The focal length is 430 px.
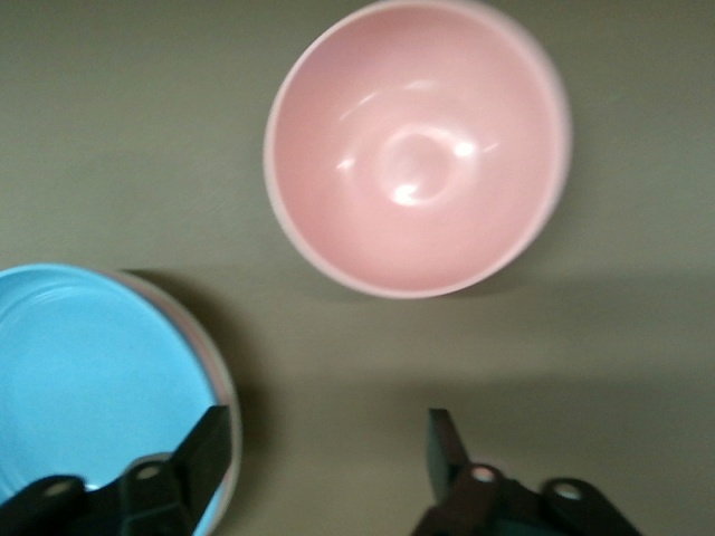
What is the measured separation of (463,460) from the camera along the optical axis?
0.119 metres

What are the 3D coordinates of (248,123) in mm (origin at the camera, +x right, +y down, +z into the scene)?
(-69, -90, 266)

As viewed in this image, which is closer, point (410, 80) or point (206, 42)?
point (410, 80)

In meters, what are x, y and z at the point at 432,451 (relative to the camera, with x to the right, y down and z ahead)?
(0.023, 0.057, 0.136)

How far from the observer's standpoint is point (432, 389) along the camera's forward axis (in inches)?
9.95

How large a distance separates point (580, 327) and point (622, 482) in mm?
89

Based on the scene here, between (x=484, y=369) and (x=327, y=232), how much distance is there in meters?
0.118

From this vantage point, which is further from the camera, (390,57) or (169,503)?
(390,57)

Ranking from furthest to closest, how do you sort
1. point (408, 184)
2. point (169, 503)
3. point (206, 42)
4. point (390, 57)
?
point (206, 42)
point (408, 184)
point (390, 57)
point (169, 503)

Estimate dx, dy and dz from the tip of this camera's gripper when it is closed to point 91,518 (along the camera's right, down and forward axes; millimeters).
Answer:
(-53, -1, -63)

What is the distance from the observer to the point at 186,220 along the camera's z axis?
276 mm

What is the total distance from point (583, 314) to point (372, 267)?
0.120 m

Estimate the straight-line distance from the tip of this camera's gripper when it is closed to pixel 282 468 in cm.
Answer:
13.1

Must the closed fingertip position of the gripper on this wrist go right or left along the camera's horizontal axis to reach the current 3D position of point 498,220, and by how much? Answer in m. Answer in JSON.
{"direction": "right", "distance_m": 0.079}

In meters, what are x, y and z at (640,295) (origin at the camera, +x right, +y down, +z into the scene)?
(0.151, 0.014, 0.231)

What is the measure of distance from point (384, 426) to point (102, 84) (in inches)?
11.26

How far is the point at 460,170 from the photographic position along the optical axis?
0.235 meters

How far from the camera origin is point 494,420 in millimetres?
247

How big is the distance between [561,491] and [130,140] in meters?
0.301

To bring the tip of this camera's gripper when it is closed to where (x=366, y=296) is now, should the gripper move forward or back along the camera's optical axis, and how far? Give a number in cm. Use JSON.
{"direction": "forward", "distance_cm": 9.4}

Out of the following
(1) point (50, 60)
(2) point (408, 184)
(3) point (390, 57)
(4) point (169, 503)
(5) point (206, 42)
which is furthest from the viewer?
(1) point (50, 60)

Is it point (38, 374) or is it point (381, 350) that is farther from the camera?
point (38, 374)

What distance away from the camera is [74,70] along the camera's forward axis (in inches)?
11.27

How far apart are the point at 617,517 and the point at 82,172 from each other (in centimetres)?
33.4

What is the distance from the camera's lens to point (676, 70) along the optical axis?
22.4 cm

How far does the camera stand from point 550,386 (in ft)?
0.789

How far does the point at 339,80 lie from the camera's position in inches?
8.65
